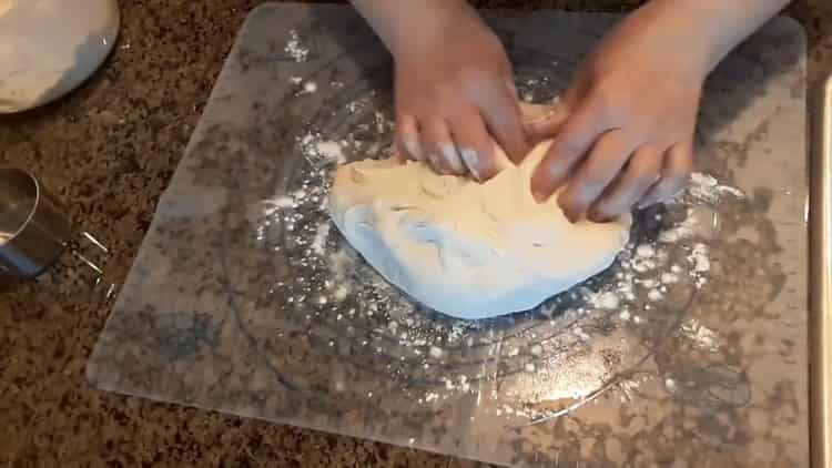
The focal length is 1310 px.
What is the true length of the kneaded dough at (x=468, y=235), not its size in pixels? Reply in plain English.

Roughly 0.240m at its longest.

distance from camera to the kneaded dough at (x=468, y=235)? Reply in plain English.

Roughly 1.081m from the viewpoint.

